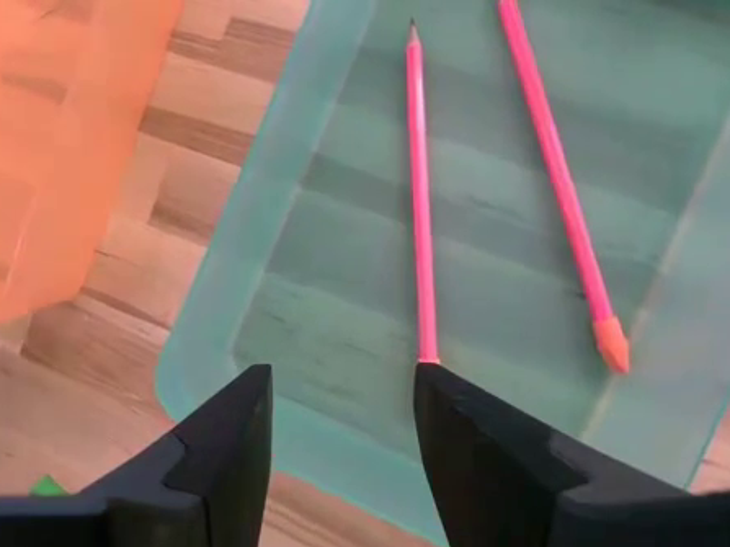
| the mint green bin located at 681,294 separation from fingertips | 20.7 cm |
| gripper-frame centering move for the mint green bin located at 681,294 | right: 16.2 cm and down: 2.8 cm |
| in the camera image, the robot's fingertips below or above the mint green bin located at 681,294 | below |
